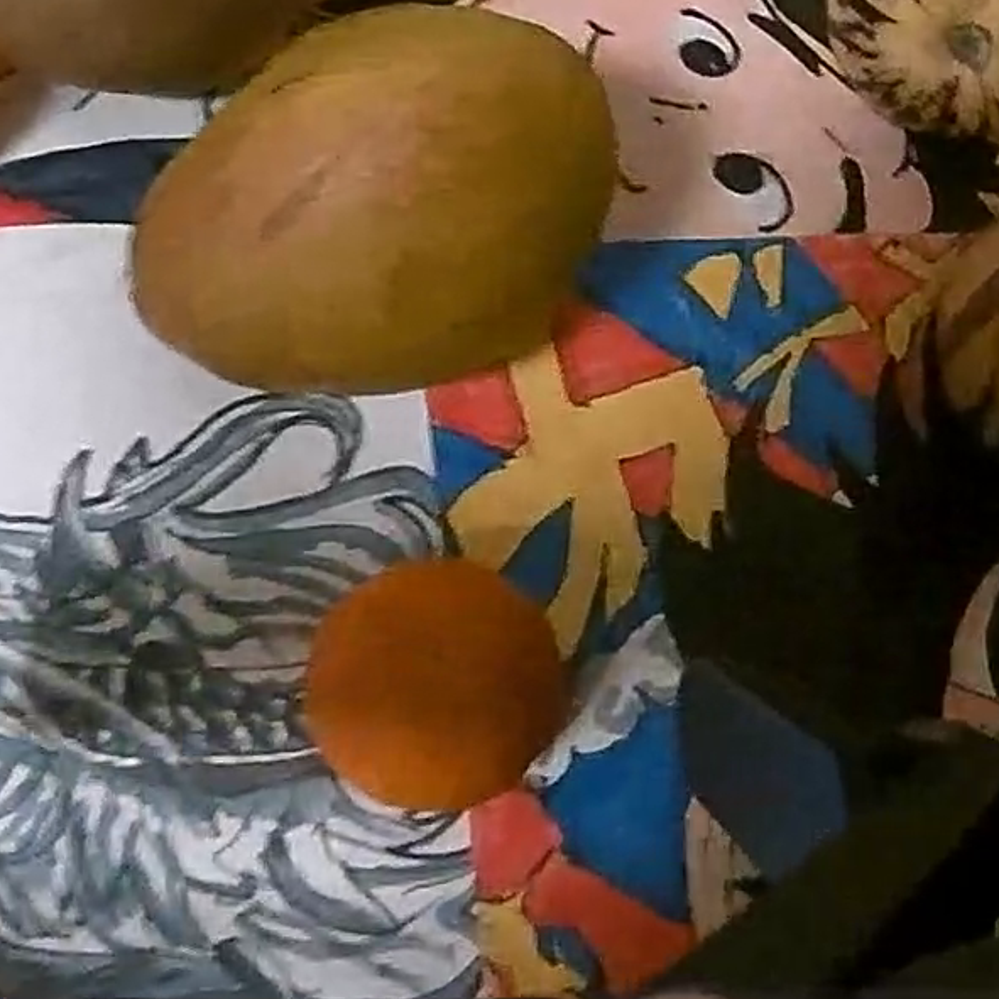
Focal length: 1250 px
(1) Would the horizontal pixel coordinate of the centre be smaller than that of the small round brown fruit seen at 966,12?
Solution: yes
(2) Scanning the photo from left to right, which object comes up first: the small round brown fruit seen at 966,12 or the small orange fruit seen at 431,676?
Solution: the small orange fruit
(3) If the gripper ignored the item closer to the image's bottom edge, which of the small orange fruit seen at 431,676 or the small round brown fruit seen at 966,12 would it pick?
Solution: the small round brown fruit
